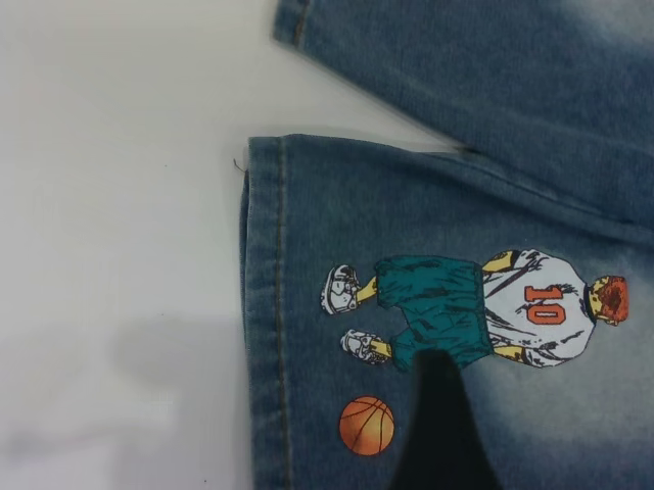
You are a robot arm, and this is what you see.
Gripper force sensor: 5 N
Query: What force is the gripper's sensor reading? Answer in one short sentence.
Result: The gripper force sensor reads 5 N.
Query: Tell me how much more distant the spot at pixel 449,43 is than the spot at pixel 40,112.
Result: 5.4 centimeters.
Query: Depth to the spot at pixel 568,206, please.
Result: 34.1 centimeters.
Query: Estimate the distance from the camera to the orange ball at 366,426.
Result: 30.0 centimeters.
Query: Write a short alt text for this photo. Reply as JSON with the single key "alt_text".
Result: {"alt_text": "Blue denim clothing with a printed cartoon sports player, lying on a white surface"}
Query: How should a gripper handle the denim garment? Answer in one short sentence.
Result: Pinch the fabric gently at its stitched edge and lift it slowly so it doesn't bunch up.
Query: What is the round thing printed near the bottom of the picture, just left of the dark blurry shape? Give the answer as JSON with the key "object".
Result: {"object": "a printed basketball"}
